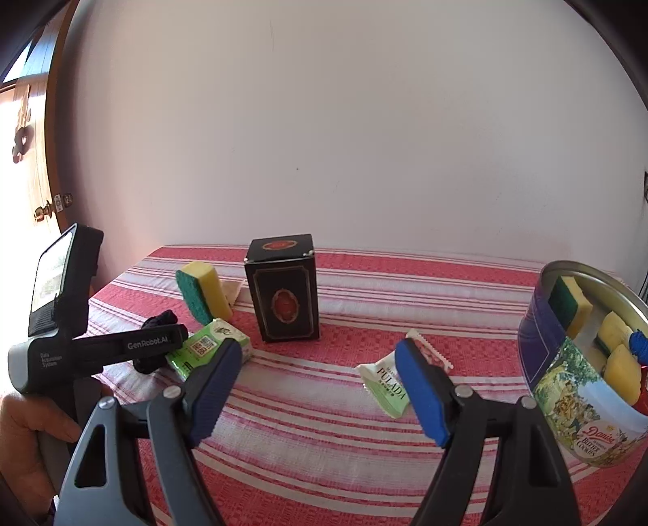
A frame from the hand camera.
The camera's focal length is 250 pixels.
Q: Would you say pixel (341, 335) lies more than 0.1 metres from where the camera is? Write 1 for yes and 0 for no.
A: 1
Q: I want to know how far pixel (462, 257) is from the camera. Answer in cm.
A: about 36.5 centimetres
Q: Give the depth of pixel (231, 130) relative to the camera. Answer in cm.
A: about 35.6 centimetres
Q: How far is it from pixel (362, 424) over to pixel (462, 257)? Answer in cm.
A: about 33.1 centimetres
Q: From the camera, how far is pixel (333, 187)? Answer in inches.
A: about 14.8 inches
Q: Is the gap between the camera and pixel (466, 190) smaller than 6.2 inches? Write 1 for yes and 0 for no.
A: 0
